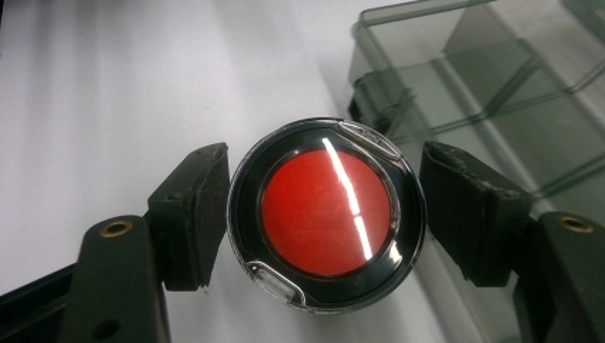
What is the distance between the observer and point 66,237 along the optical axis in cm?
13.2

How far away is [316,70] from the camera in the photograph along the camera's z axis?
0.178 m

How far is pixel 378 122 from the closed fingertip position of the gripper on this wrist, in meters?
0.041

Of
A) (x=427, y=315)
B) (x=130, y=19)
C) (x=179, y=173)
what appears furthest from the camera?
(x=130, y=19)

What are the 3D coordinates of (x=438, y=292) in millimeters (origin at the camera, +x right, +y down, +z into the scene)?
(56, 50, 127)

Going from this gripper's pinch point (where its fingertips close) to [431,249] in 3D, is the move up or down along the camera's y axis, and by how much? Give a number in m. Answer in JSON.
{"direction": "down", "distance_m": 0.028}

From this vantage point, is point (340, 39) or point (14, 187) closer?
point (14, 187)

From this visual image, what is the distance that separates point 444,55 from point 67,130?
0.689 ft

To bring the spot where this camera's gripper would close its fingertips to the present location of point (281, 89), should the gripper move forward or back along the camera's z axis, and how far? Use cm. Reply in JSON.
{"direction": "forward", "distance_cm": 5.9}

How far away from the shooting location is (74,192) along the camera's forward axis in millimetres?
141

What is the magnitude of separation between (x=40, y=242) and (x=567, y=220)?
182 mm

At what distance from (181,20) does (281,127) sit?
14.8cm

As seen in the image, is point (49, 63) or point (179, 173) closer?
point (179, 173)

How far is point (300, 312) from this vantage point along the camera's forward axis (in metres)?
0.121

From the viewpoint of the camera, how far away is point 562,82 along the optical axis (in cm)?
18.1

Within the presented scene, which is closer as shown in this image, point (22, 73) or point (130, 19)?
point (22, 73)

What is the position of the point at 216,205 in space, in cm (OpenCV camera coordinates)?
(-2.3, 0.9, 8.5)

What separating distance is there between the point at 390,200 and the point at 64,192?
0.473 ft

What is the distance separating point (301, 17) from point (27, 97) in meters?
0.161

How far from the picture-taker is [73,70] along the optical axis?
0.173 meters

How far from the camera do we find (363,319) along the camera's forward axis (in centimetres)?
12.1

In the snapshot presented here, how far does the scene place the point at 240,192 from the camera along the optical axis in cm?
8.7

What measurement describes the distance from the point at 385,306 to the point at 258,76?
133 mm

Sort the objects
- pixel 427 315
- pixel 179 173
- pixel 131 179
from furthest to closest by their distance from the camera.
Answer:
pixel 131 179, pixel 427 315, pixel 179 173

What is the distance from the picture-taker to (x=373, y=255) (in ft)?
0.269

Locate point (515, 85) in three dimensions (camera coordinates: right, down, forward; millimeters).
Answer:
(100, -40, 144)

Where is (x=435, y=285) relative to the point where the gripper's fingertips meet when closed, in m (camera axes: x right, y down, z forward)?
(0.047, 0.041, 0.016)
